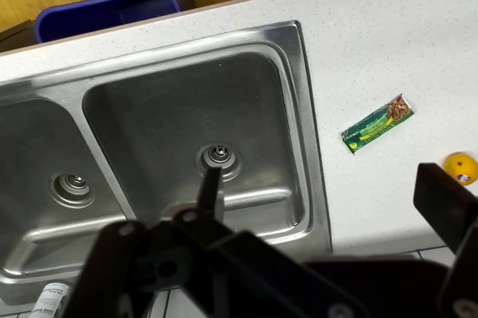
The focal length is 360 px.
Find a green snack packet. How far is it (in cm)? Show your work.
Position in the image: (378, 124)
Opposite edges: (346, 144), (407, 103)
Size in pixels = sqrt((407 - 346)^2 + (144 - 103)^2) = 73 px
Physical size: about 13.0 cm
Depth = focal length * physical size / size in pixels = 360 * 13.0 / 73 = 64.1 cm
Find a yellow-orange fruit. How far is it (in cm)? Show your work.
Position in the image: (462, 168)
Opposite edges: (448, 155), (477, 179)
Size in pixels = sqrt((477 - 448)^2 + (179 - 155)^2) = 38 px
Physical size: about 7.6 cm
Depth = focal length * physical size / size in pixels = 360 * 7.6 / 38 = 72.0 cm
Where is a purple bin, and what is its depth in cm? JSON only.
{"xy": [92, 18], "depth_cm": 91.3}
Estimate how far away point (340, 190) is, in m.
0.738
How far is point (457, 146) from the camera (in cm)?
68.7
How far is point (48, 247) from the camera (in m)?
0.925
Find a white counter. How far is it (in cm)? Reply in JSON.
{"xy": [376, 54], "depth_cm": 59.1}
